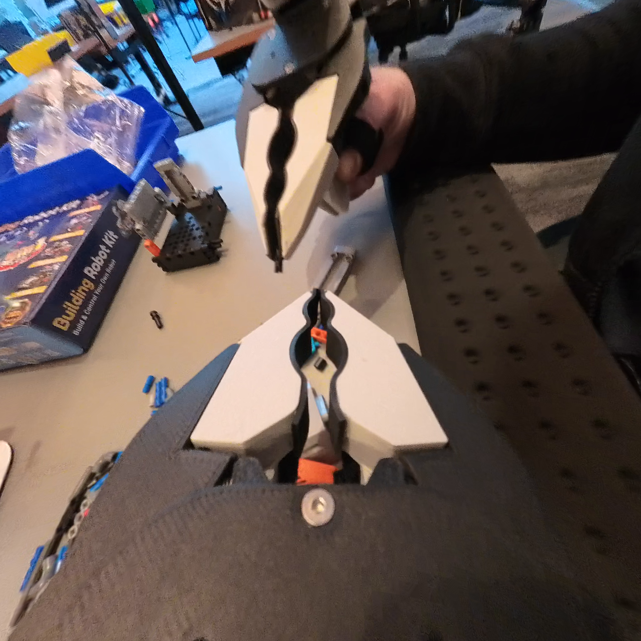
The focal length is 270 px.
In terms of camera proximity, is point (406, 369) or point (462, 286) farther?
point (462, 286)

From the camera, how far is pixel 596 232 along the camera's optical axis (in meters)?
0.173

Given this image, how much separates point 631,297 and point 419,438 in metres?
0.185

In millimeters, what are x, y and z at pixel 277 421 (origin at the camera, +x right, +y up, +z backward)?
(-11, -26, -68)

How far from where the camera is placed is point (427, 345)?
18.5cm

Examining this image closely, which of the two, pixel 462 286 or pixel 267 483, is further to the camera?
pixel 462 286

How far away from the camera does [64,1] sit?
6.381ft

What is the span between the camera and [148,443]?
64mm

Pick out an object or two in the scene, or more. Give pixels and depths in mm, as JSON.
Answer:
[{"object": "dark perforated panel", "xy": [503, 312], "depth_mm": 175}, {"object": "black pegged assembly", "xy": [194, 236], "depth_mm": 309}, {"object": "grey table", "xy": [208, 333], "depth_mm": 260}, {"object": "grey beam", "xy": [341, 263], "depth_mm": 250}, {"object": "kit box", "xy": [52, 277], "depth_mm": 274}]

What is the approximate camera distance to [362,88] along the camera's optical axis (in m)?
0.147

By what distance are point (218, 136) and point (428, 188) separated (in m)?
0.447

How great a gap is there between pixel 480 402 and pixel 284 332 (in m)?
0.123

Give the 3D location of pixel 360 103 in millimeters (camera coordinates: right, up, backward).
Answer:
(22, 118, -147)

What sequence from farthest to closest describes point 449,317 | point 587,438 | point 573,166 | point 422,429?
1. point 573,166
2. point 449,317
3. point 587,438
4. point 422,429

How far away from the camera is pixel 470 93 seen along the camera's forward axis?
0.213 meters

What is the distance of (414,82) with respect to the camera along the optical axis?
0.203m

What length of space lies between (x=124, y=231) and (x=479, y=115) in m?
0.417

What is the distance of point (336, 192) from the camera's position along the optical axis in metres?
0.176
